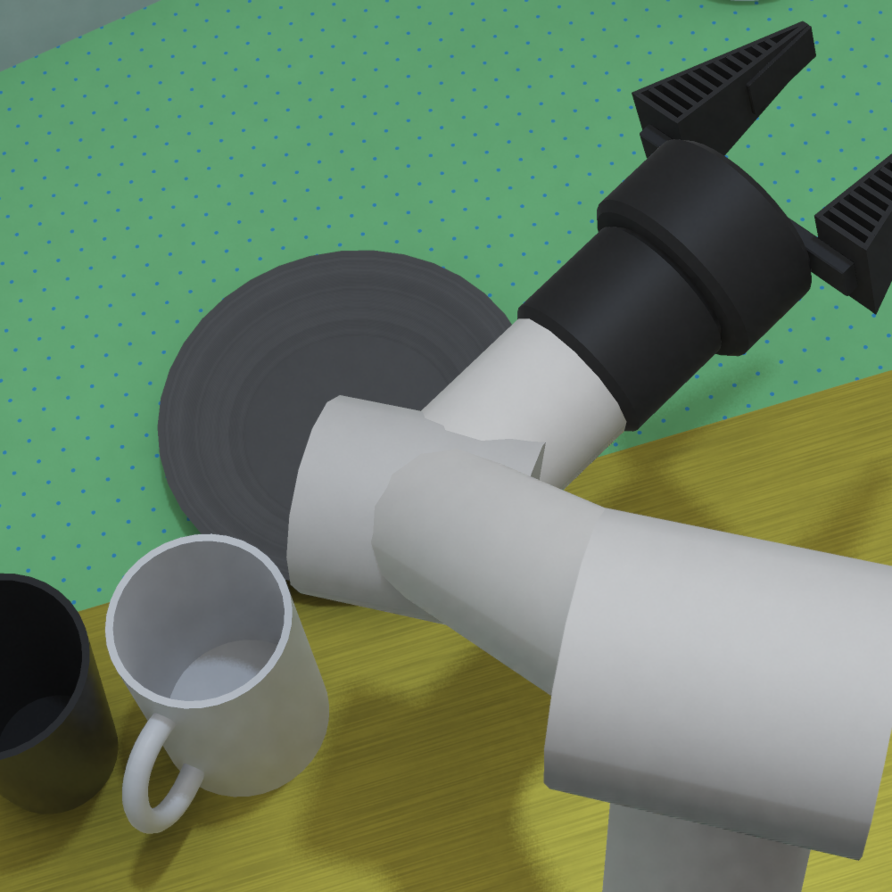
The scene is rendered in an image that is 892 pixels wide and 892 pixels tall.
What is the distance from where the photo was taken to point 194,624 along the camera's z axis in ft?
2.825

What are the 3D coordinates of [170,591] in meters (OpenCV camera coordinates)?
(-0.112, 0.059, 0.827)

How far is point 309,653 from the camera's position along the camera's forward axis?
826 millimetres

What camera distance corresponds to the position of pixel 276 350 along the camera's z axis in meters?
0.954

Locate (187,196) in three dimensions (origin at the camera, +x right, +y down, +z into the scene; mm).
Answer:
(-128, -124, 1009)

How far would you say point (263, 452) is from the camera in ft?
3.057

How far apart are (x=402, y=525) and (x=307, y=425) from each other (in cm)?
31.8

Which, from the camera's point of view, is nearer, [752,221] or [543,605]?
[543,605]

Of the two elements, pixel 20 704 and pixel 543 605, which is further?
pixel 20 704

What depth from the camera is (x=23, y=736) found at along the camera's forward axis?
0.876m

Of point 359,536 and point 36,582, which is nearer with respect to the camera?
point 359,536

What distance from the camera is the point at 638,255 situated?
0.674m

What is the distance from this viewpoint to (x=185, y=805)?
0.830 meters

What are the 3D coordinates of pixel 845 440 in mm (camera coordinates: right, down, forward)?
(179, -3, 914)

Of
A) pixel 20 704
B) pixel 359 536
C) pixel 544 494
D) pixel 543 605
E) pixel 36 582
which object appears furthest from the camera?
pixel 20 704

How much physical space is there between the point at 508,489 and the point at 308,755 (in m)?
0.303

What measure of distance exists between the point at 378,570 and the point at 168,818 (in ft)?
0.708

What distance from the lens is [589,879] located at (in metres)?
0.830

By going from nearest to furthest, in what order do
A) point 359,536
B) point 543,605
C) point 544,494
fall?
point 543,605 → point 544,494 → point 359,536

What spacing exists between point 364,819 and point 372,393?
0.202m

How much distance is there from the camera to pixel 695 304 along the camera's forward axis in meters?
0.673

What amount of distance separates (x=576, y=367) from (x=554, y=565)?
0.504 feet

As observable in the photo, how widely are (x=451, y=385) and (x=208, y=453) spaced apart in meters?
0.267
